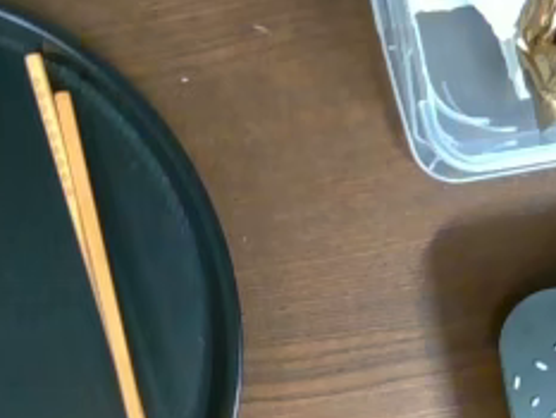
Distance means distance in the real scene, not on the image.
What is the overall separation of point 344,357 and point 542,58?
170mm

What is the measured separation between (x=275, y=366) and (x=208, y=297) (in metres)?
0.050

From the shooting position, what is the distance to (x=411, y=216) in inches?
15.40

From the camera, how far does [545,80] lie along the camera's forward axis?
34.7 cm

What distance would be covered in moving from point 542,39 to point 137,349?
0.242 meters

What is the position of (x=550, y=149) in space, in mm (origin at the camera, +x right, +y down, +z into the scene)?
(130, -29, 383)

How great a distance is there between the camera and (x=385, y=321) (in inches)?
15.49

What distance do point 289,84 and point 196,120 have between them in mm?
50

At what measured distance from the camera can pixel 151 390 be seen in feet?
1.287

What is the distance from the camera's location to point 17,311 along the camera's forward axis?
392 millimetres

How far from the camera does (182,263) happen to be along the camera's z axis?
0.388m

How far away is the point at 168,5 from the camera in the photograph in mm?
389

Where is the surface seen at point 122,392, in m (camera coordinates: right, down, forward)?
(-0.079, 0.093, 0.388)

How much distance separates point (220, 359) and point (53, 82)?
0.533 ft

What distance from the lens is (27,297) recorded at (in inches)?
15.41

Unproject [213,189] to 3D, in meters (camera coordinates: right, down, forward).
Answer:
(-0.033, -0.010, 0.392)

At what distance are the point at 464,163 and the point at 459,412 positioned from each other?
4.91 inches

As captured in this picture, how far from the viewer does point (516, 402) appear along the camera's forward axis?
0.390 m
